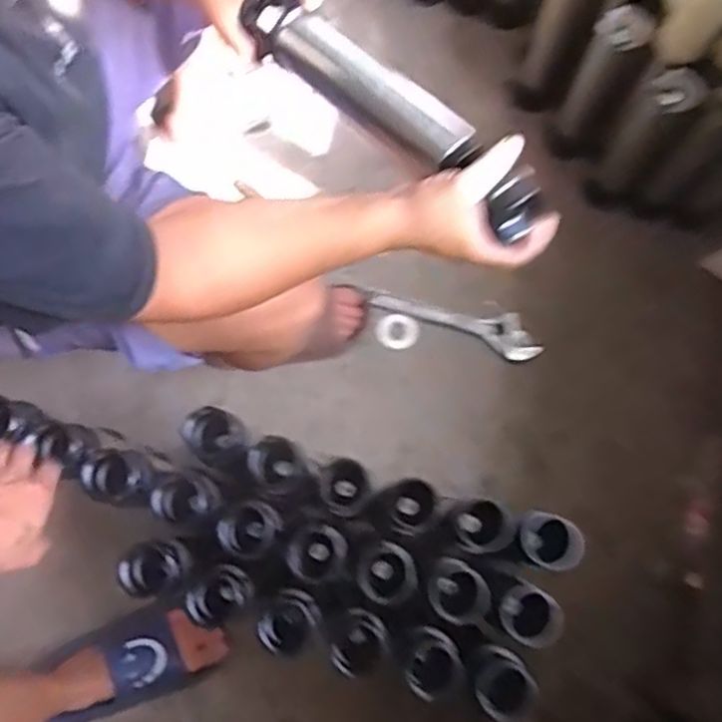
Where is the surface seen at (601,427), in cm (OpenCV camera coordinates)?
(40.2, 11.1, 115.9)

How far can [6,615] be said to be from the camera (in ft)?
3.684

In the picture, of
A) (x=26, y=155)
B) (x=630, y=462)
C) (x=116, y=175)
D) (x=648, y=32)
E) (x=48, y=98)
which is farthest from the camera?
(x=630, y=462)

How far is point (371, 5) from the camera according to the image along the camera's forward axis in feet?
4.332

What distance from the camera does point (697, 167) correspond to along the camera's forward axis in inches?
40.68

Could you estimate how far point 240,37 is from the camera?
2.341ft

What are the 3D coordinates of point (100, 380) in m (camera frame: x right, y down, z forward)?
(-0.413, 0.031, 1.100)

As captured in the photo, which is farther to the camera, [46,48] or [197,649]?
[197,649]

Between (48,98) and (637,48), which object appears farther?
(637,48)

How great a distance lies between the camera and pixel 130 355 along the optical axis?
2.349 feet

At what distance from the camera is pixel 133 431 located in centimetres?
107.3

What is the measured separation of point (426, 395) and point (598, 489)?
0.319 metres

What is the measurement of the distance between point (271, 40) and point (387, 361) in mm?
566

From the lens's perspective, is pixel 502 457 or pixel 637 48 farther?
pixel 502 457

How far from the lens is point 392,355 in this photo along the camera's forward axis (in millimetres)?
1145

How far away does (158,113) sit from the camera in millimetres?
1211

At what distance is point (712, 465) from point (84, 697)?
93.1cm

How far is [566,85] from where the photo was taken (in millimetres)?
1157

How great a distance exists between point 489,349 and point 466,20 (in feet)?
2.174

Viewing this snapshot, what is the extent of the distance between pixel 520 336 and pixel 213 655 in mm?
681

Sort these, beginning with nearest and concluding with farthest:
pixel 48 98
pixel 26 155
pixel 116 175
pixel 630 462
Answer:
pixel 26 155 < pixel 48 98 < pixel 116 175 < pixel 630 462

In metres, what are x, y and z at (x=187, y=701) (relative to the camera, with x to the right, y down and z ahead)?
(-0.256, 0.504, 1.028)

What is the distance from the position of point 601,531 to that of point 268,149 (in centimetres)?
86.4
